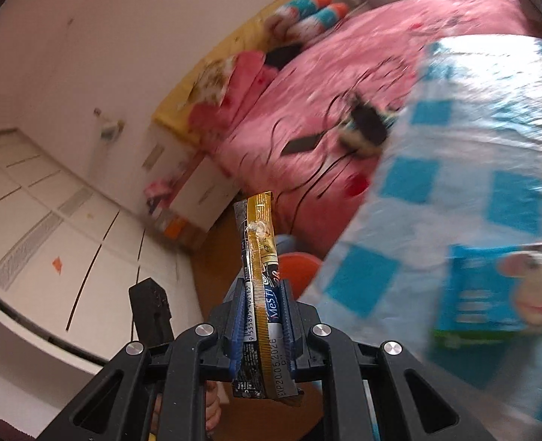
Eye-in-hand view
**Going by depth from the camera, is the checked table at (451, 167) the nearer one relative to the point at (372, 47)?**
yep

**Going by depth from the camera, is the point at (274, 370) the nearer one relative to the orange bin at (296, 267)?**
yep

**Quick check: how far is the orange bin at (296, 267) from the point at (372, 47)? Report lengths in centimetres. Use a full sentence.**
The distance from the orange bin at (296, 267) to the point at (372, 47) is 90.4 centimetres.

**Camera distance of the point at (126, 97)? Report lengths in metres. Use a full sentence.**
The camera is separated from the point at (126, 97) by 1.528 metres.

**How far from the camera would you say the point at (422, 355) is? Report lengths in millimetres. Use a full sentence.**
Relative to the camera, the point at (422, 355) sits at a depth of 115 millimetres.

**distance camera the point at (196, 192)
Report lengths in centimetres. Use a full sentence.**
In this image, the depth of the point at (196, 192) is roughly 172.9 centimetres.

